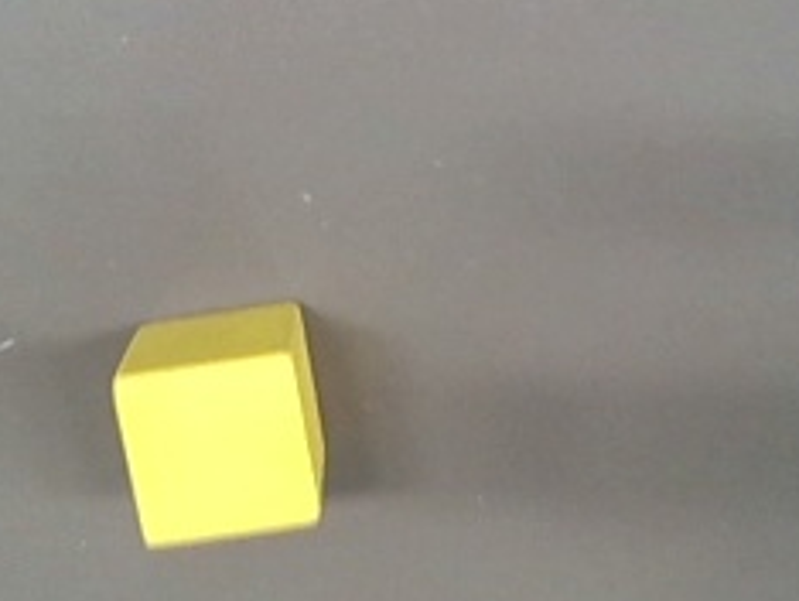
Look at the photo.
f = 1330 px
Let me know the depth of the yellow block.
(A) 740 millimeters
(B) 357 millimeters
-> B
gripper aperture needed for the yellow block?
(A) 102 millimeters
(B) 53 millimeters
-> B
